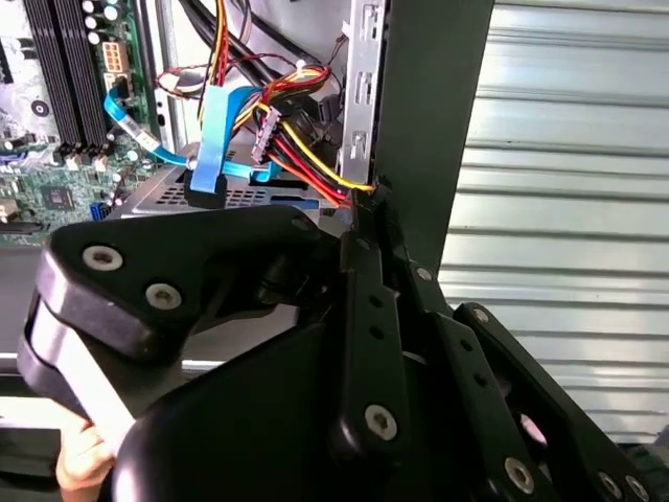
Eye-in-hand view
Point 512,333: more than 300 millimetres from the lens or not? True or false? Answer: True.
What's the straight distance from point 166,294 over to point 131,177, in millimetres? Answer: Roughly 297 millimetres.
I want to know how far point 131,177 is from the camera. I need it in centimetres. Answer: Roughly 33.0 centimetres.
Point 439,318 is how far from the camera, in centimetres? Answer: Roughly 10.2 centimetres.
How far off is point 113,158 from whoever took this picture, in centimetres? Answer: Roughly 32.3 centimetres.
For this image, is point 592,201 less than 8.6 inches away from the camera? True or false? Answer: False.
